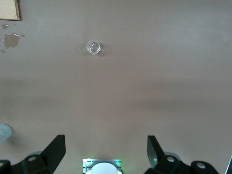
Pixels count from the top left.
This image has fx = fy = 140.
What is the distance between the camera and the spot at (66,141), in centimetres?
67.4 cm
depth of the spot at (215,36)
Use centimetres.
56.0 cm
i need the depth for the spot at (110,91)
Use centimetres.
61.0 cm
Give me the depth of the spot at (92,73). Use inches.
23.0 in
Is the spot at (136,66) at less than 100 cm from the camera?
Yep
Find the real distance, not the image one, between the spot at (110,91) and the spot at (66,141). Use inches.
13.0 in
